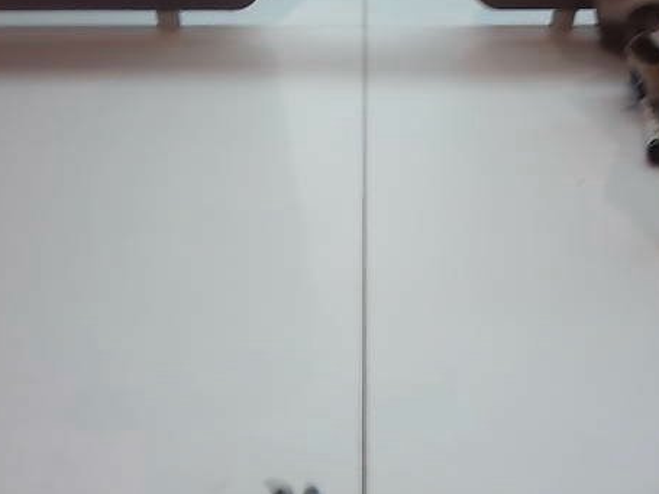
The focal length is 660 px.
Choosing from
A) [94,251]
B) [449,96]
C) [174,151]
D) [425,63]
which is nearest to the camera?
[94,251]

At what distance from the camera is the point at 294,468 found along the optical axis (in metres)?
0.302

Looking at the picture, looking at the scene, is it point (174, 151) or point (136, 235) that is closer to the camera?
point (136, 235)

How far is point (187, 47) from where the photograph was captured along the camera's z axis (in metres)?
0.659

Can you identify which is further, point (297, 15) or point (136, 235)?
point (297, 15)

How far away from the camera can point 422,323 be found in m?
0.366

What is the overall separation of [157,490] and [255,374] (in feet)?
0.239

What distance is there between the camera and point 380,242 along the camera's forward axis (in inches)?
16.61

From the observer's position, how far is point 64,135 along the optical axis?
1.750 feet

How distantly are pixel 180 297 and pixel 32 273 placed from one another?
0.096 meters

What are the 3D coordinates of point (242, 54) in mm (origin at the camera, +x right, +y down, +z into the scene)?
(-84, -187, 644)

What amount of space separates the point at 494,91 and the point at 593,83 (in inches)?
3.61

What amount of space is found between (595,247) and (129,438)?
29.3 centimetres

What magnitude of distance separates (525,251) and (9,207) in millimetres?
346

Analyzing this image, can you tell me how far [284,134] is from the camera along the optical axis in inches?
20.73

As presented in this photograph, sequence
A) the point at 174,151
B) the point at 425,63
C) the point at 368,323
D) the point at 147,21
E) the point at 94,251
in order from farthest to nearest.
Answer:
1. the point at 147,21
2. the point at 425,63
3. the point at 174,151
4. the point at 94,251
5. the point at 368,323

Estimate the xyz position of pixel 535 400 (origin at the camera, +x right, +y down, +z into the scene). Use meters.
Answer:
(0.102, 0.076, 0.325)

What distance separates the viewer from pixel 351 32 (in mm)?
679

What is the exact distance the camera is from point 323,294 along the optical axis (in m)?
0.386

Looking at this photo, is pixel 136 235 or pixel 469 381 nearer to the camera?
pixel 469 381

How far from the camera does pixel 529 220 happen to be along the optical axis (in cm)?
43.4

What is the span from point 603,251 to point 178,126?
1.109 feet

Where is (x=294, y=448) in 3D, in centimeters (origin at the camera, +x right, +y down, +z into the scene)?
(-1.6, 9.4, 31.0)
